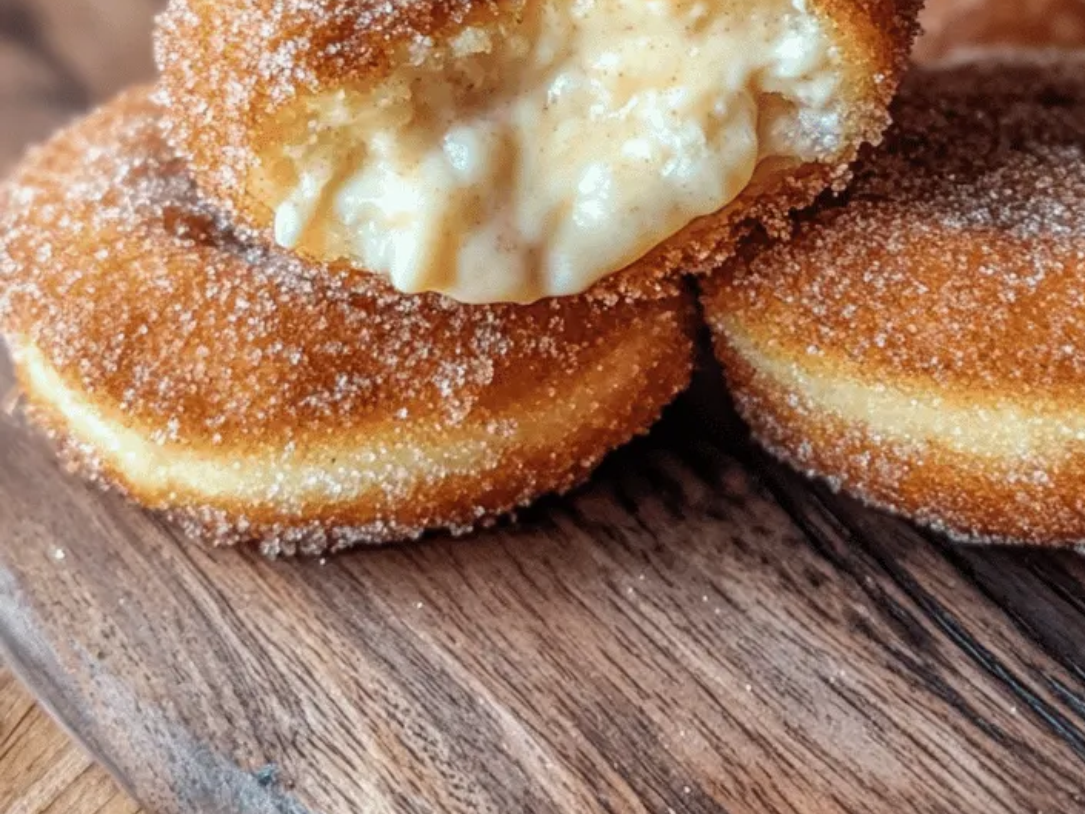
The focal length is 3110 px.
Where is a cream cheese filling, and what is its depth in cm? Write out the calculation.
Location: (564, 136)
Edges: (276, 223), (834, 46)
Apparent size = √((834 − 276)² + (223 − 46)²) = 585 px
Actual size ≈ 6.3 cm
Depth = focal length × actual size / apparent size = 3110 × 6.3 / 585 = 33.5 cm
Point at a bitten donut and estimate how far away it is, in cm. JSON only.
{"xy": [550, 14], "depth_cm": 33.1}
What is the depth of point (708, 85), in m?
0.332
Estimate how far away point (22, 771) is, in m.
0.342
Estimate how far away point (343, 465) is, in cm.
34.0
